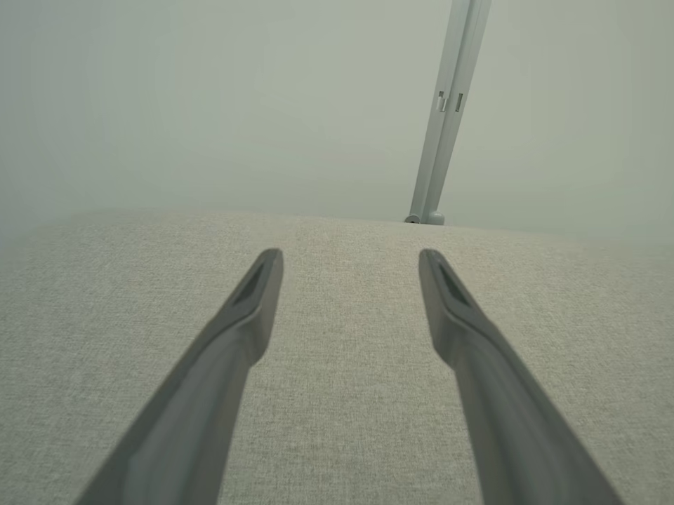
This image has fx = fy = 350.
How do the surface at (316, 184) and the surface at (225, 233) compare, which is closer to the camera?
The surface at (225, 233) is closer to the camera.
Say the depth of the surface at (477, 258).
Its depth is about 37.9 centimetres.
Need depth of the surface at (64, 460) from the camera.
17.8 centimetres from the camera.
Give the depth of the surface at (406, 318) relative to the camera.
I'd estimate 28.4 centimetres.
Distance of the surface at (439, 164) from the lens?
The depth is 73.2 centimetres.
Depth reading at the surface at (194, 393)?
I'd estimate 6.3 centimetres.
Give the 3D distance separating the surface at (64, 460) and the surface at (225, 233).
Roughly 24.8 centimetres in a straight line.
